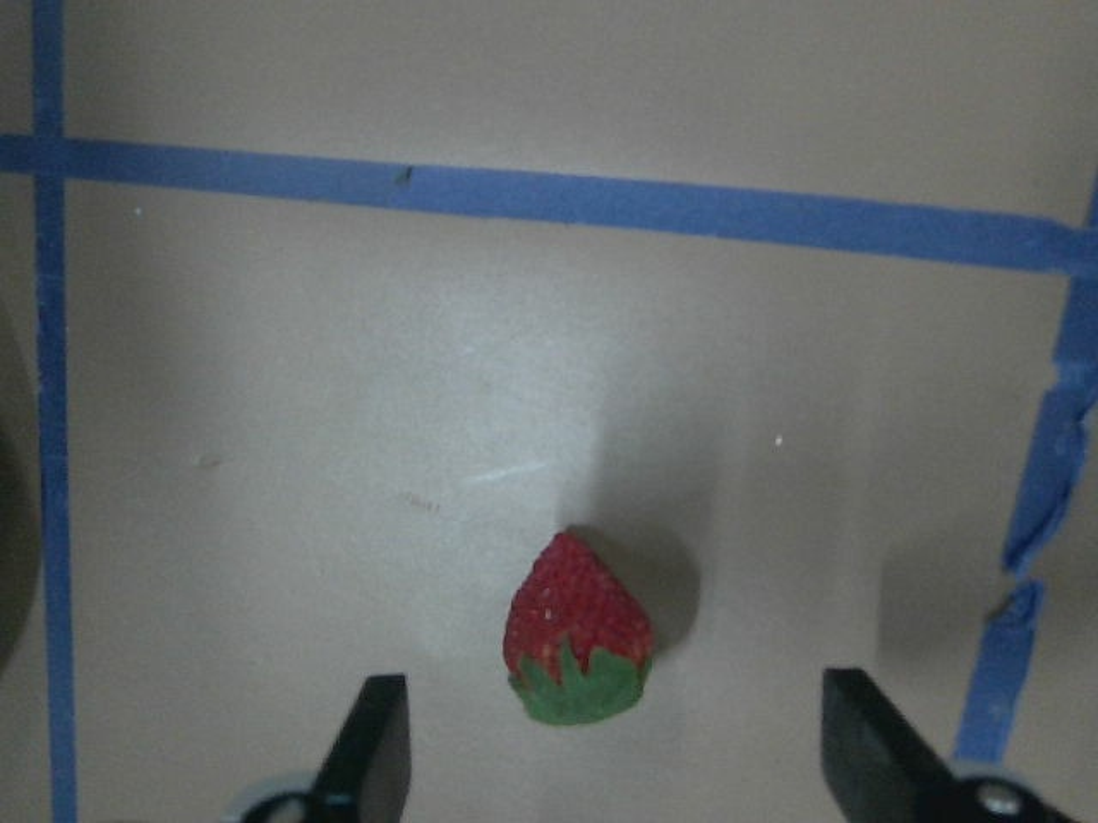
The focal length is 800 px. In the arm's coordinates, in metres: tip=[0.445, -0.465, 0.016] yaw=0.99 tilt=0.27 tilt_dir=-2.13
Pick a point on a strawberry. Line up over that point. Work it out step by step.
Strawberry: pixel (577, 638)
Going straight down, the gripper lands at: (611, 700)
Gap right in the image ≈ -0.005 m
Gap up in the image ≈ 0.015 m
Image right, in the arm's axes = (cos(yaw), sin(yaw)) = (cos(0.99), sin(0.99)) = (0.549, 0.836)
Image up, in the arm's axes = (-sin(yaw), cos(yaw)) = (-0.836, 0.549)
Move = gap right · image right + gap up · image up = -0.005 · (0.549, 0.836) + 0.015 · (-0.836, 0.549) = (-0.015, 0.004) m
New position = tip + move = (0.445, -0.465) + (-0.015, 0.004) = (0.430, -0.461) m
Distance to move = √((-0.015)² + 0.004²) = 0.016 m
Lined up before the move (within 0.02 m)? 0.016 < 0.02, so yes
